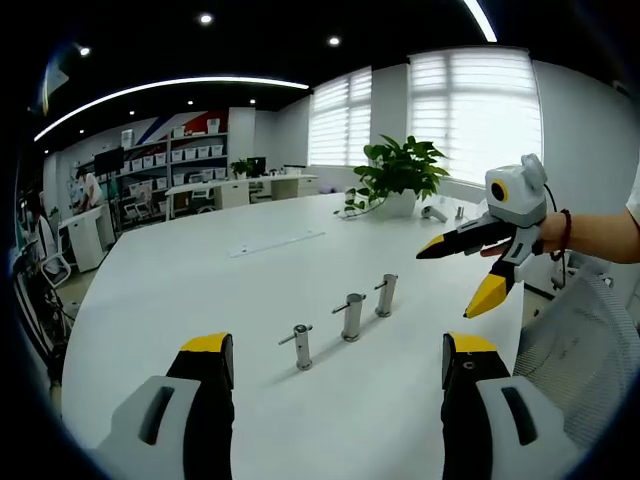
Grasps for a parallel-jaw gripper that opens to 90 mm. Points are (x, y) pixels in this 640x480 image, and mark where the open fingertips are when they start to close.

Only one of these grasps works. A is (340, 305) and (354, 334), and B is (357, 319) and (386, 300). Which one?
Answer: A

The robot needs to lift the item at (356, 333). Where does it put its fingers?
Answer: [[326, 326], [368, 312]]

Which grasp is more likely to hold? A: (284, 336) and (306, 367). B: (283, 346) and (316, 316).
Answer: A

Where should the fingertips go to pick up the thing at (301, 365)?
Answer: [[270, 357], [322, 341]]

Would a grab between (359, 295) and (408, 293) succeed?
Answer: Yes

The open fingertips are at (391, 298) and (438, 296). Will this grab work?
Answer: No

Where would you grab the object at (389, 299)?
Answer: [[369, 294], [399, 293]]

